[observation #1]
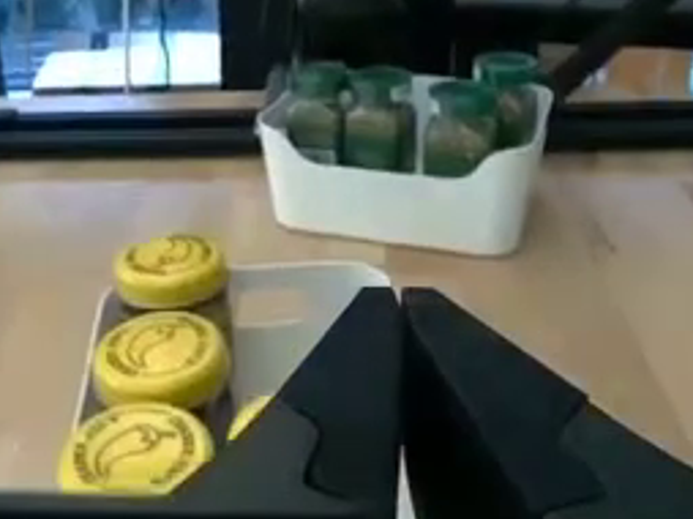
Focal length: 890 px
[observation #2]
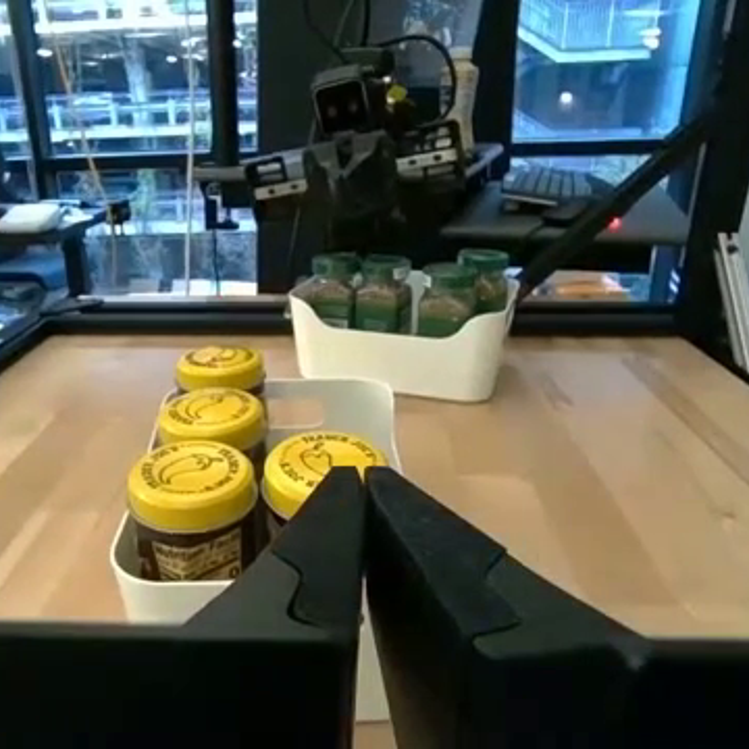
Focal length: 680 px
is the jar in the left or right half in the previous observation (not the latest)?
right

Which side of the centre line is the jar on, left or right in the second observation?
left

